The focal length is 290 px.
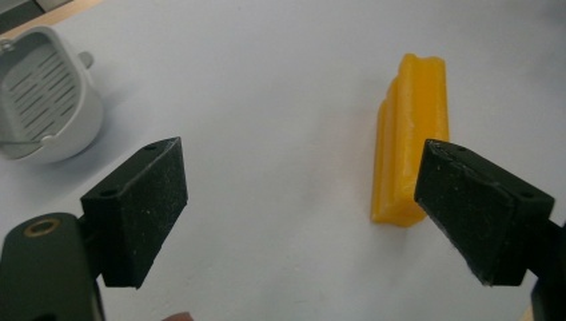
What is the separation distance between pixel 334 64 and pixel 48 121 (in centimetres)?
25.4

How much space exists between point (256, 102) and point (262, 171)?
7.1cm

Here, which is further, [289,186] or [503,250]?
[289,186]

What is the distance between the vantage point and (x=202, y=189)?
9.25 inches

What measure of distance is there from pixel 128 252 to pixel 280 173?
17.2 centimetres

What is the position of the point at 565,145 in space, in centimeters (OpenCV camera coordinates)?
(23.6, -1.3, 24.1)

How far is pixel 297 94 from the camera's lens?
272 mm

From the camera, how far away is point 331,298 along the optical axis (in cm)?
19.5

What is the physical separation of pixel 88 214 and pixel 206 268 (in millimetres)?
156

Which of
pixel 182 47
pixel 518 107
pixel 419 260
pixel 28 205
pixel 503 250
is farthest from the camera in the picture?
pixel 182 47

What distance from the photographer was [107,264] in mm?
70

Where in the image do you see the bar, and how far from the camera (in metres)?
(409, 137), 0.180 metres

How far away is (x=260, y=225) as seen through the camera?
0.220 metres

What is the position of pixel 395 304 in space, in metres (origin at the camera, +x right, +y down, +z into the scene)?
(0.075, 0.096, 0.192)

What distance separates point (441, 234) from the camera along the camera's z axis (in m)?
0.211

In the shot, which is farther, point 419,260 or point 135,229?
point 419,260

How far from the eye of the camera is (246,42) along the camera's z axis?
11.97 inches

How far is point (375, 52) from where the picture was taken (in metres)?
0.290
